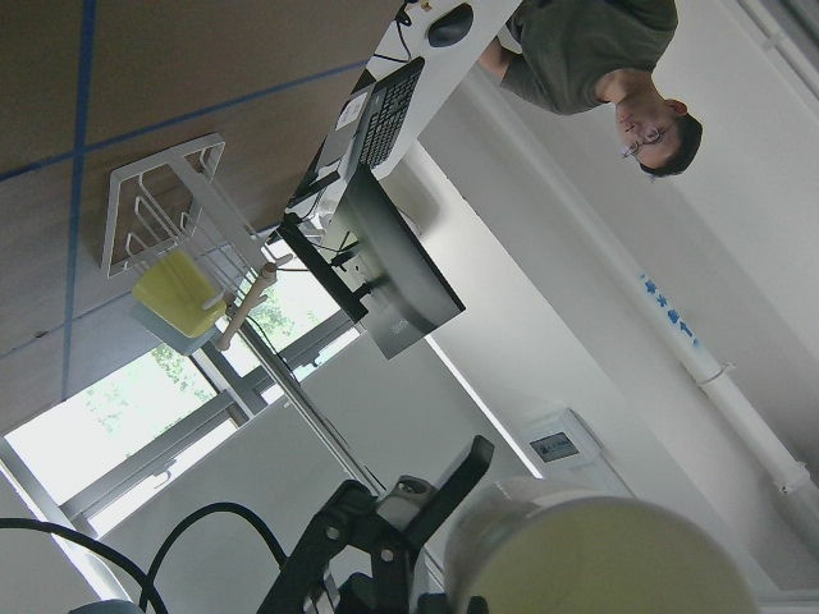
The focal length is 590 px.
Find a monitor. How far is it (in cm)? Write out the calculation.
Location: (388, 275)
Opposite edges: (334, 214), (419, 338)
Apparent size = sqrt((419 - 334)^2 + (338 - 214)^2) = 150 px
True size: about 31.1 cm
Distance = focal length * true size / apparent size = 590 * 31.1 / 150 = 122.3 cm
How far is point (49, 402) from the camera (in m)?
1.100
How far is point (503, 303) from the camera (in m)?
2.562
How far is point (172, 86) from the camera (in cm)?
54.6
